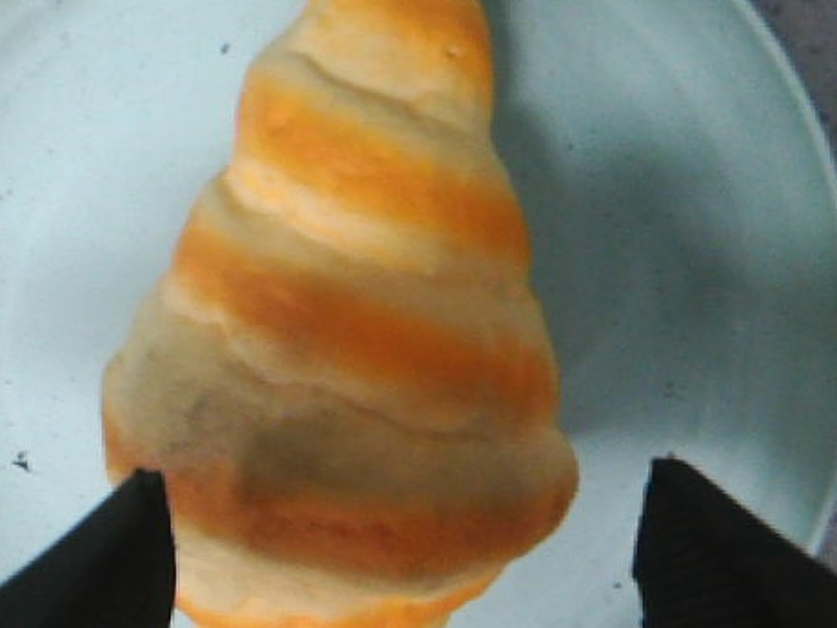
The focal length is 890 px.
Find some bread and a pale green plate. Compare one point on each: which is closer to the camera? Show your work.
Bread: pixel (333, 374), depth ~ 13.0 cm
Pale green plate: pixel (46, 37), depth ~ 15.4 cm
Comparison: 13.0 < 15.4
Closer: bread
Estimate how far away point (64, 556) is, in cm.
9.1
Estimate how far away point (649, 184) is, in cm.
16.9
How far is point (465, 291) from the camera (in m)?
0.138
